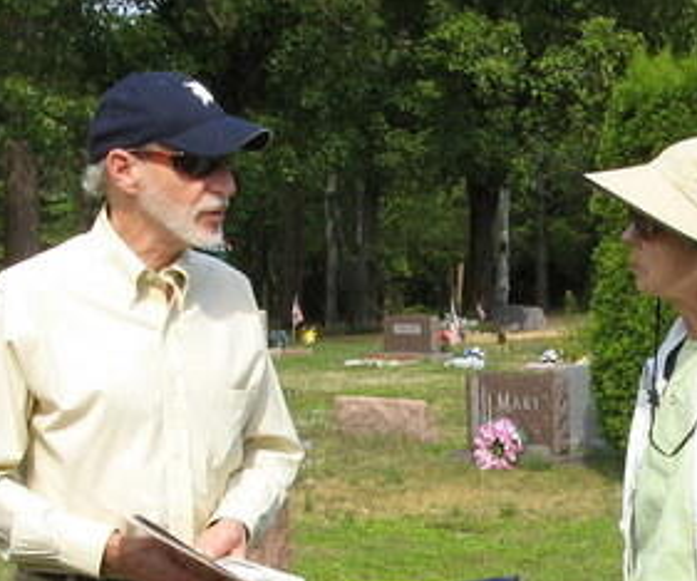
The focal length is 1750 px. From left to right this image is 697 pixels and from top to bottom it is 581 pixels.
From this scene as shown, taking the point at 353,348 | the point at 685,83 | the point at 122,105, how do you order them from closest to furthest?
the point at 122,105
the point at 685,83
the point at 353,348

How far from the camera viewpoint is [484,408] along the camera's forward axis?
16765 mm

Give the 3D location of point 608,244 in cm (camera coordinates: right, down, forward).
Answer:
(227, -39, 1533)

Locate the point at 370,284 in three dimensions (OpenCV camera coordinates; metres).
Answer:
(0.56, -0.15, 43.84)

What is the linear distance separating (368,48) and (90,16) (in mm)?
5531

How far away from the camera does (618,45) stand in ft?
114

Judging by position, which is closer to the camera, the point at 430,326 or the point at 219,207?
the point at 219,207

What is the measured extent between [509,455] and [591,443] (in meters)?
0.95

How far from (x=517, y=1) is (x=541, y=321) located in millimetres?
6796

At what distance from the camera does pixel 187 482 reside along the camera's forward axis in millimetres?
3488

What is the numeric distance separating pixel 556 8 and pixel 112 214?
33883 mm

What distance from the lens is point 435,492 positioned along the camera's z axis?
48.2ft

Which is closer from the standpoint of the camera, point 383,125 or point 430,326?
point 430,326

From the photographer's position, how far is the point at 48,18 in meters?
33.3

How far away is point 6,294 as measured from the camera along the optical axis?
3.47 meters

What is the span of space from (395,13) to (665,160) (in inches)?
1372

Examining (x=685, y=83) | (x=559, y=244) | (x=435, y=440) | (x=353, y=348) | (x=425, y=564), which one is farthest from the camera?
(x=559, y=244)

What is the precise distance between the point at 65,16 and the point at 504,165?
9.30 meters

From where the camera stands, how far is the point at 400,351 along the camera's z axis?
99.8ft

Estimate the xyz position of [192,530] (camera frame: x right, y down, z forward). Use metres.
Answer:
(-0.31, 0.48, 3.49)

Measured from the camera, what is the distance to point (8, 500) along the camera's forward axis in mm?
3378

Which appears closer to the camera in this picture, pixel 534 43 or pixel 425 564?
pixel 425 564

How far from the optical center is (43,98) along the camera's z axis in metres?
28.1
